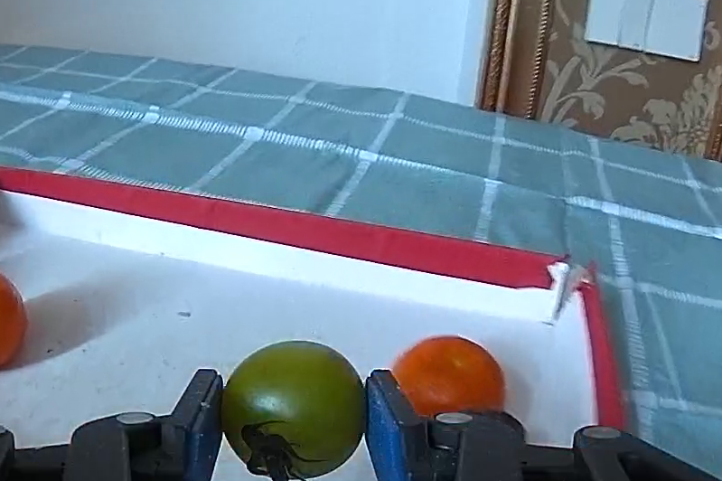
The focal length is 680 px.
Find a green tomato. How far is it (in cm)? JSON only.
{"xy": [291, 412], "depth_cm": 12.6}
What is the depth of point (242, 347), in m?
0.28
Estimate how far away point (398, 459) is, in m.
0.10
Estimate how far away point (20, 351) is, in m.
0.27
